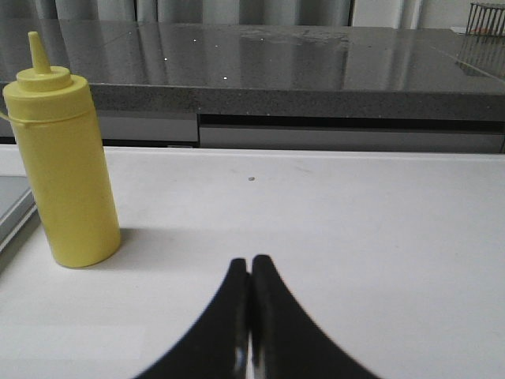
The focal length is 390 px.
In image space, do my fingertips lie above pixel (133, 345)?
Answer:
Yes.
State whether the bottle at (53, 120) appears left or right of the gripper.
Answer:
Left.
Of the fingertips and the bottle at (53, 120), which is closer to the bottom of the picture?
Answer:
The fingertips.
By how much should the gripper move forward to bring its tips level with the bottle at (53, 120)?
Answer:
7.4 in.
